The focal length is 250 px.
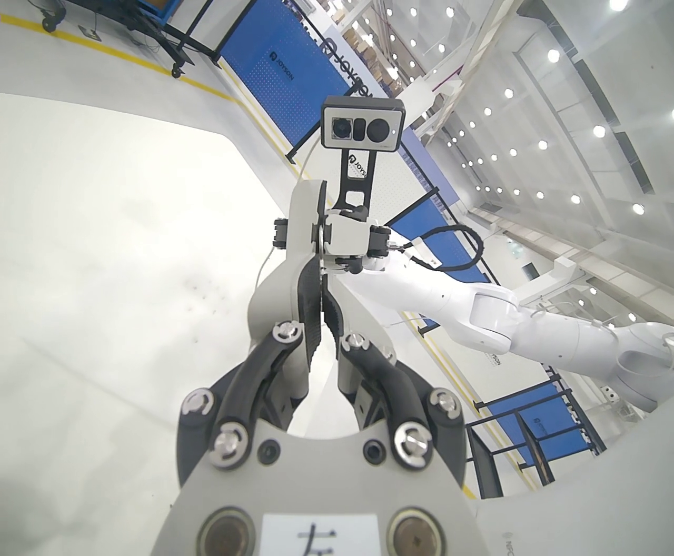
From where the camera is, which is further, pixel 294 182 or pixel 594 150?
pixel 594 150

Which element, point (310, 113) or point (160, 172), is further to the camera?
point (310, 113)

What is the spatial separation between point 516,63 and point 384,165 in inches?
132.64

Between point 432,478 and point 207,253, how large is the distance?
1.340ft

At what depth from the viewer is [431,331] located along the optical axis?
12.101 ft

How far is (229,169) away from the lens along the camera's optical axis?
0.572 metres

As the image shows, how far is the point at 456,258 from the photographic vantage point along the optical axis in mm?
2798

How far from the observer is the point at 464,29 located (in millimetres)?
4140

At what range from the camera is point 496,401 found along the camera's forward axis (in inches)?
139.22

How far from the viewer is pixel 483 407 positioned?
3.724m

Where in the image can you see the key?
(319, 247)

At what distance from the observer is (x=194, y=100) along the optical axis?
199.3 cm

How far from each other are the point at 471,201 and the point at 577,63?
3489 millimetres

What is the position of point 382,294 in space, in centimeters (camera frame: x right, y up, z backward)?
(8.6, -2.3, -39.0)

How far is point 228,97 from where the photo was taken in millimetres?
2571

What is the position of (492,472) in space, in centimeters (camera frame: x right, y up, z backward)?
(122.3, -142.6, -174.8)

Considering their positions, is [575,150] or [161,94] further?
[575,150]

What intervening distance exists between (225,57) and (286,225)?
376.4 cm
